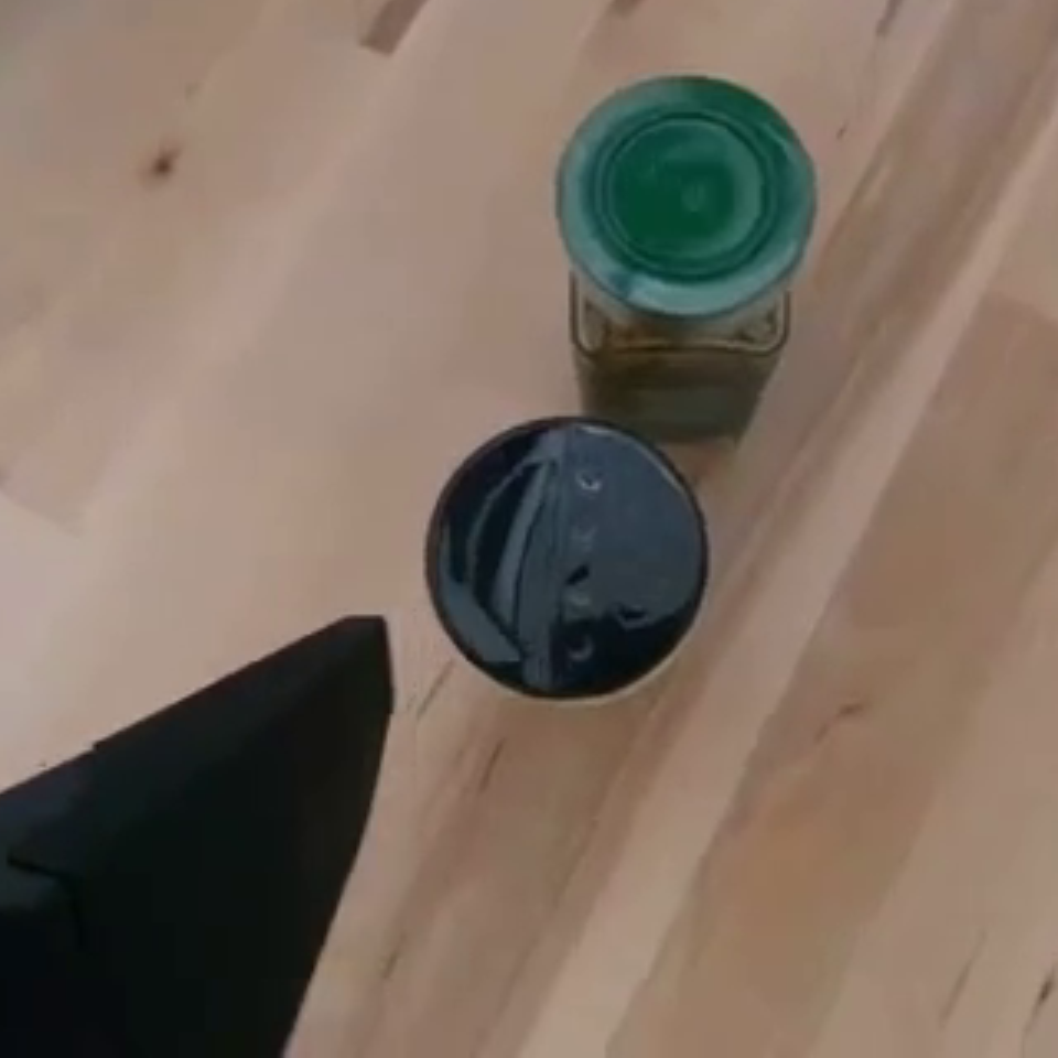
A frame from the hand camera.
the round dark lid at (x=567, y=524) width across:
4.3 cm.
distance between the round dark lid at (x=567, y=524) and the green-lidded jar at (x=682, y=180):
6.3 cm.
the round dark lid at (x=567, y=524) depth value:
16.7 cm.
